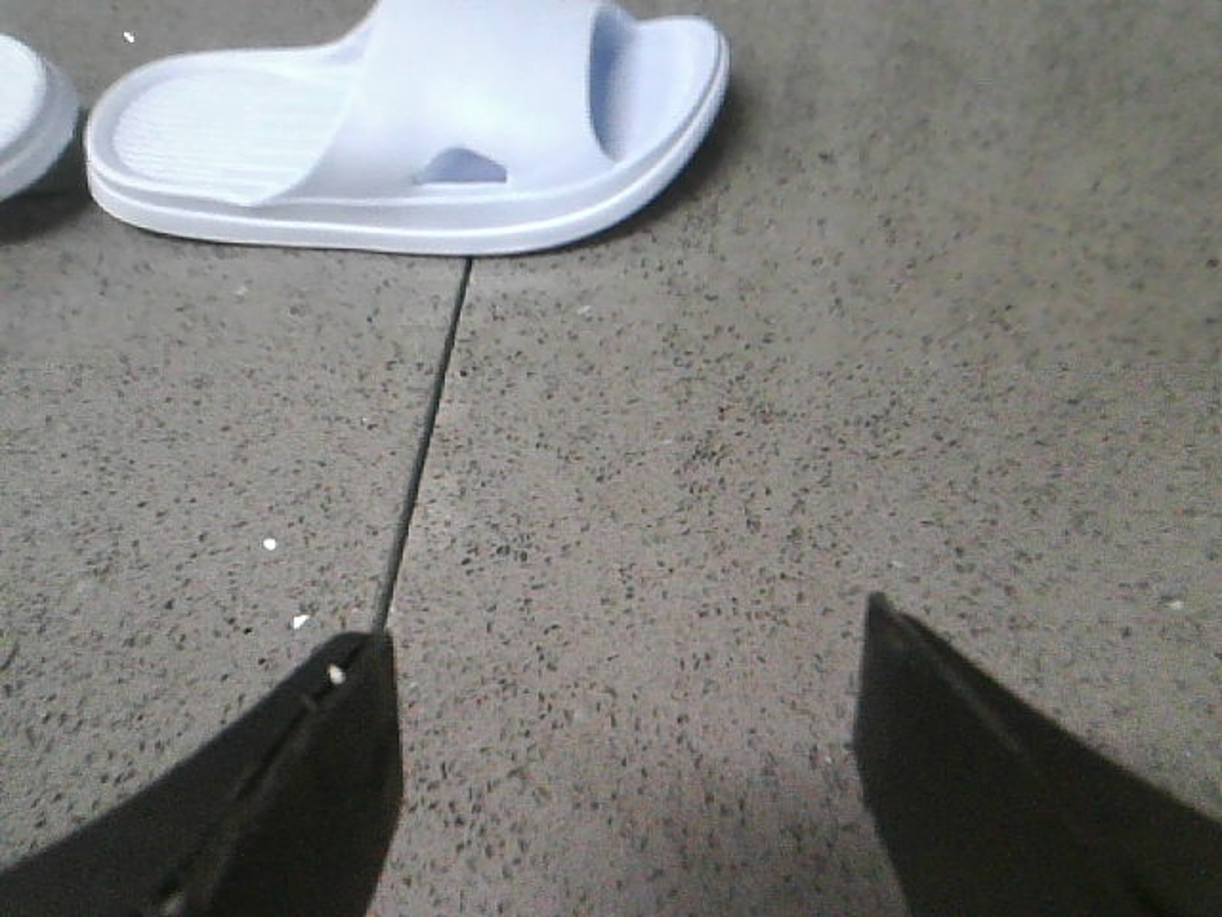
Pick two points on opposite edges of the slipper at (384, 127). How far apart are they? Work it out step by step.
Physical size ≈ 22.7 cm
Edge pixels: (88, 127), (709, 127)
Size in the image = 709 - 88 = 621 px
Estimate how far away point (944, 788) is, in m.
0.09
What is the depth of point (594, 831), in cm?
21.8
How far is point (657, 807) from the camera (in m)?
0.22
